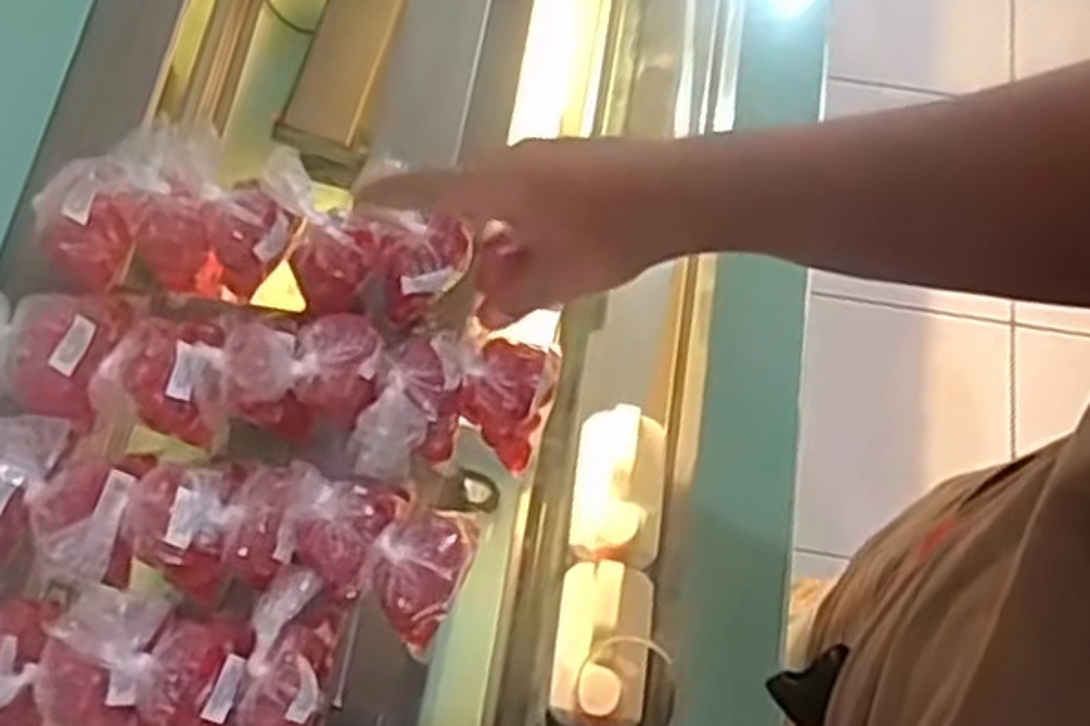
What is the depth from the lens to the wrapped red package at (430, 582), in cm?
57.1
